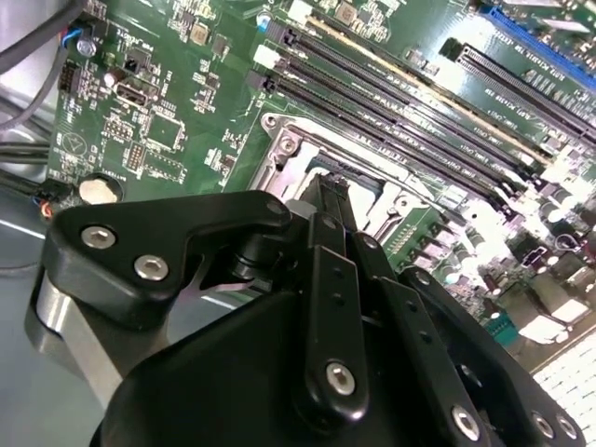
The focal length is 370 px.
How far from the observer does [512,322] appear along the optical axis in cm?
24.3

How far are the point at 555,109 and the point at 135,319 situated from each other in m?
0.190

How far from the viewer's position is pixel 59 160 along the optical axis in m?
0.195

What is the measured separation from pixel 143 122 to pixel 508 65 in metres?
0.174

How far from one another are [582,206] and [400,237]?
101mm

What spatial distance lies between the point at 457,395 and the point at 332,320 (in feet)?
0.091

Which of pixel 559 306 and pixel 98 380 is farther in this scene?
pixel 559 306

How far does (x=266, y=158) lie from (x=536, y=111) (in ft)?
0.419

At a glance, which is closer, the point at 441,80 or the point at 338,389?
the point at 338,389

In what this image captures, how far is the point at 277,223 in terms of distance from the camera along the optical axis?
0.354 feet

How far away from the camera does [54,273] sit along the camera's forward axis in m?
0.070

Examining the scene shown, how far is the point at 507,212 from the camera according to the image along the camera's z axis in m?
0.192

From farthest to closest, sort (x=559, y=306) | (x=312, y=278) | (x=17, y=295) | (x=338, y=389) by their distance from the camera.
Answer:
1. (x=559, y=306)
2. (x=17, y=295)
3. (x=312, y=278)
4. (x=338, y=389)

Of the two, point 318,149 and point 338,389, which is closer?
point 338,389

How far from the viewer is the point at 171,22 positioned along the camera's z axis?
158mm

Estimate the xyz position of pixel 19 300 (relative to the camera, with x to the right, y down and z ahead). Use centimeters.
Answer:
(-13.7, 3.9, 17.9)

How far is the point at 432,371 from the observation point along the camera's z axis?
0.074 metres

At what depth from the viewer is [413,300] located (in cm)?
9.5

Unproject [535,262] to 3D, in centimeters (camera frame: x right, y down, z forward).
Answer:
(14.2, 2.4, 21.7)

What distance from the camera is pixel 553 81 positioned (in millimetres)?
169

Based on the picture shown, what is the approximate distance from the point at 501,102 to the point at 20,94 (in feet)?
0.795

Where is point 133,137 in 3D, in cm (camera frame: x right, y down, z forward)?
(-8.3, -4.3, 18.7)

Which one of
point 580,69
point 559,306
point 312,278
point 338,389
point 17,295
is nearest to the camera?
point 338,389
